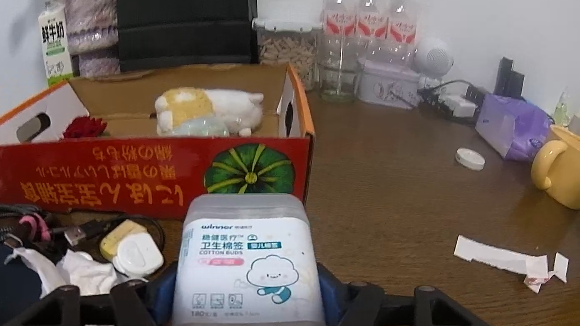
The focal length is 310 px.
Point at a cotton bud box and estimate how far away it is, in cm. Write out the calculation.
Pixel: (247, 265)
Endpoints: (177, 274), (318, 275)
Apparent span = √((318 − 177)² + (275 − 274)²) = 141 px
Real span ≈ 4.9 cm
Depth = focal length × real span ÷ apparent span = 310 × 4.9 ÷ 141 = 10.8 cm
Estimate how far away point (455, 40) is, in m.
0.495
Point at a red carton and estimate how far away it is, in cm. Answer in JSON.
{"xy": [135, 178], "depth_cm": 20.8}
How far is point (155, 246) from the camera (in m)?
0.191
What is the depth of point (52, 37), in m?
0.522
